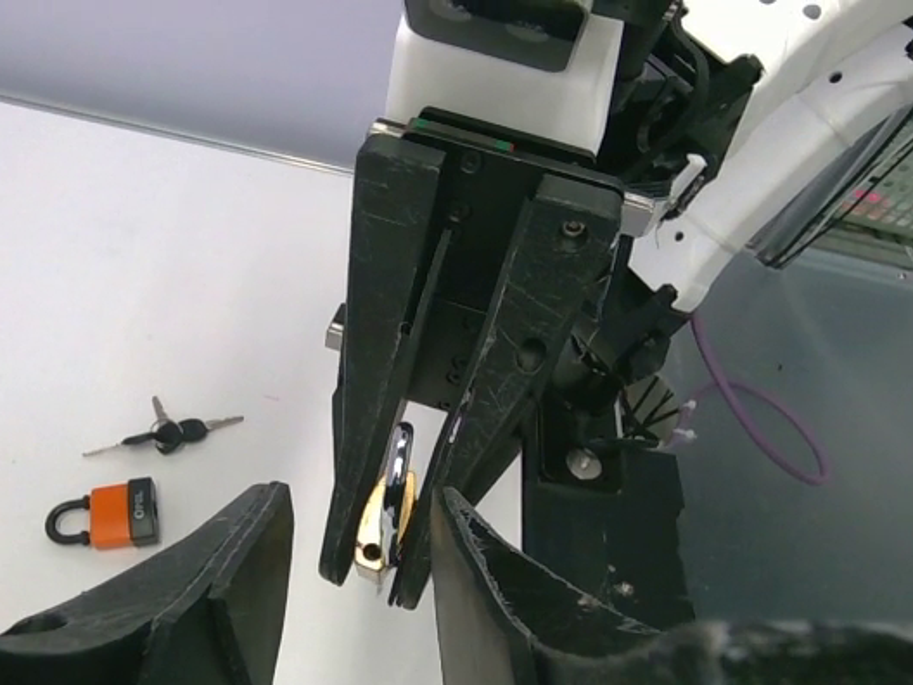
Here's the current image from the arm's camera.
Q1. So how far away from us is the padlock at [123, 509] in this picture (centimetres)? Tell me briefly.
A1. The depth of the padlock at [123, 509] is 45.7 cm.

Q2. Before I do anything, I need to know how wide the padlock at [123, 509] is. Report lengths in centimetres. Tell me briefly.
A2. Edge to edge, the padlock at [123, 509] spans 4.3 cm.

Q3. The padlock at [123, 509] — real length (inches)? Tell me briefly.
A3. From one end to the other, the padlock at [123, 509] is roughly 3.0 in.

